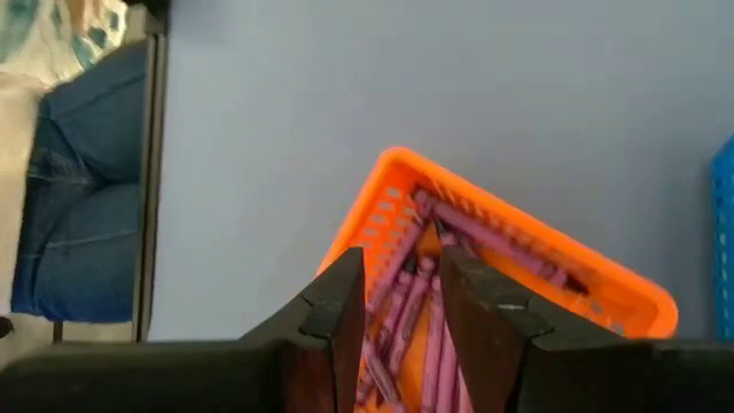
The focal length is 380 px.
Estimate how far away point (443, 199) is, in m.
0.176
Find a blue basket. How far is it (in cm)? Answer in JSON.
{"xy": [723, 164], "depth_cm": 14.0}
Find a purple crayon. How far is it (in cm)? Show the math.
Pixel: (427, 264)
Endpoints: (391, 372), (429, 257)
Size in the image = sqrt((429 - 391)**2 + (372 - 257)**2) = 121 px
Physical size ~ 6.6 cm
Distance from the camera = focal length * physical size / size in the image = 380 * 6.6 / 121 = 20.7 cm
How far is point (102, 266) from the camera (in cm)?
45.5
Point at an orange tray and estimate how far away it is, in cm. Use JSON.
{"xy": [627, 304], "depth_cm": 13.2}
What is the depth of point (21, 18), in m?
1.434
